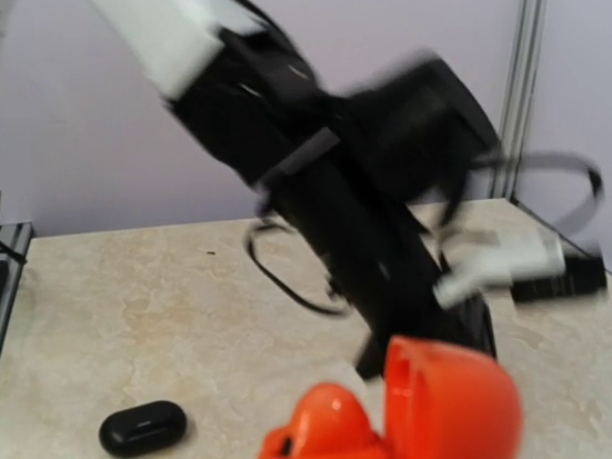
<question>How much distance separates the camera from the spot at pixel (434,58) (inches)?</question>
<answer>Approx. 11.4 in.</answer>
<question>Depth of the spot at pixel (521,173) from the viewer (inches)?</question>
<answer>Approx. 36.0 in.</answer>
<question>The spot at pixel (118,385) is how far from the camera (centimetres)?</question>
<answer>Approx. 46.1 cm.</answer>
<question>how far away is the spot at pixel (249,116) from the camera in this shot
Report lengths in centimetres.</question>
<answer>Approx. 29.4 cm.</answer>
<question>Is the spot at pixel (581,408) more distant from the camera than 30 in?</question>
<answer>No.</answer>
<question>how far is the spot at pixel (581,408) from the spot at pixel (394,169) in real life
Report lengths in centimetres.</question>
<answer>Approx. 31.6 cm.</answer>
